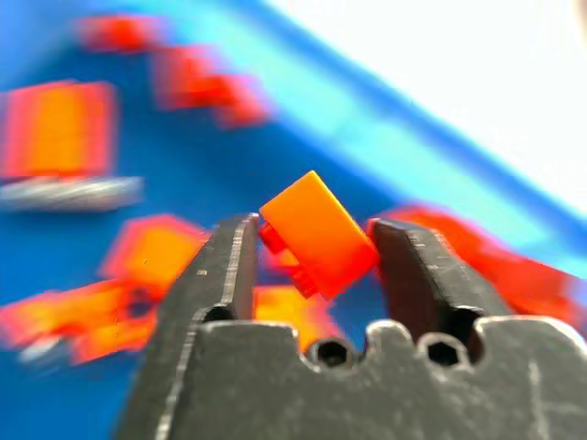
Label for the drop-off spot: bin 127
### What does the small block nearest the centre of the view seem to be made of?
It seems to be made of plastic.

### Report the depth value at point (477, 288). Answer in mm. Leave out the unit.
65

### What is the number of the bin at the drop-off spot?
Bin 127

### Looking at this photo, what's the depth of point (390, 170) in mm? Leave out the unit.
193

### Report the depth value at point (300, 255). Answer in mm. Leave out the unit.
100

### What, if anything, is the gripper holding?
It is holding a small orange-red block with little pegs on one side.

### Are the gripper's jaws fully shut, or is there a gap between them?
There is a gap between the jaws.

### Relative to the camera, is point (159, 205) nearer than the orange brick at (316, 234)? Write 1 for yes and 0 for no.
0

